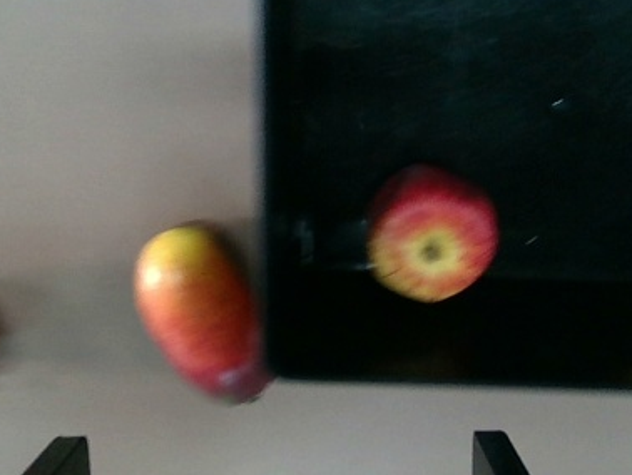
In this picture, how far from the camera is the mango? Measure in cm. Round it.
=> 38 cm.
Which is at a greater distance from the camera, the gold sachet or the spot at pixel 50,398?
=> I can't answer that: there isn't a gold sachet in the photo.
